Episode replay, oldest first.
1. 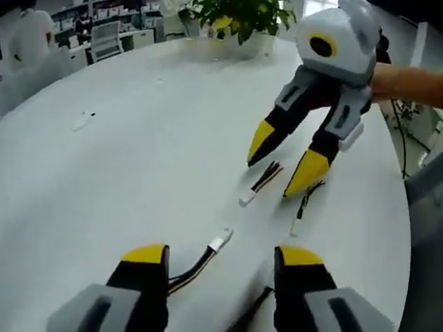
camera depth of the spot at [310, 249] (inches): 6
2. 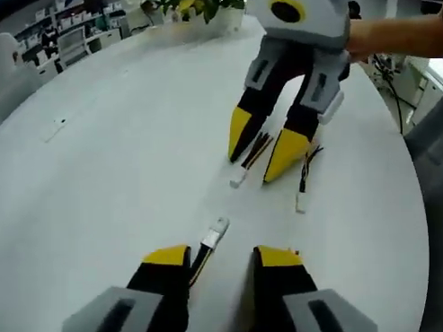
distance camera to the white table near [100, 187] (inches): 7
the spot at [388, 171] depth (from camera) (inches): 7
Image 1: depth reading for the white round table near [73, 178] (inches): 8
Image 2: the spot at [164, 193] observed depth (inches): 6
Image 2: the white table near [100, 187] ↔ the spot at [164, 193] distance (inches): 3
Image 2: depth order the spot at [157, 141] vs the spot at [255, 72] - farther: spot at [157, 141]
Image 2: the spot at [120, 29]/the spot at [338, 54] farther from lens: spot at [120, 29]
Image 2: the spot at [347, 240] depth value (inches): 5
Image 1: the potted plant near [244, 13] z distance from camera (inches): 18
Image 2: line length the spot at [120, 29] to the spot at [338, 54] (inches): 131
